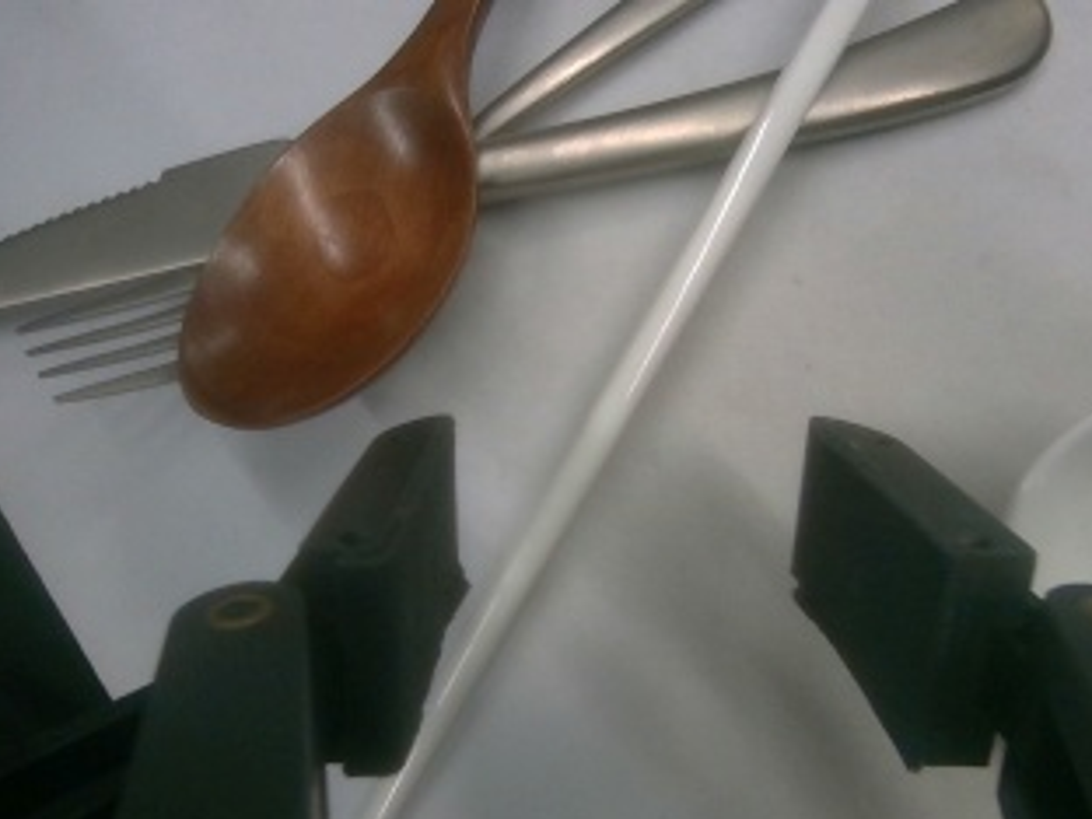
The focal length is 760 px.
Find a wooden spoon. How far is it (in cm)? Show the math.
Position in the image: (334, 260)
Opposite edges: (209, 419), (467, 96)
Span in the image = √((467 − 209)² + (419 − 96)²) = 413 px
Actual span ≈ 6.8 cm
Depth = focal length × actual span / span in the image = 760 × 6.8 / 413 = 12.5 cm
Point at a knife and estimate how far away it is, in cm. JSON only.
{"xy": [918, 71], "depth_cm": 13.4}
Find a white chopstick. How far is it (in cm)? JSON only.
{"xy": [799, 82], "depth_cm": 13.4}
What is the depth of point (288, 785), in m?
0.048
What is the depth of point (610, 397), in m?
0.134
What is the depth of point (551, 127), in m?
0.140
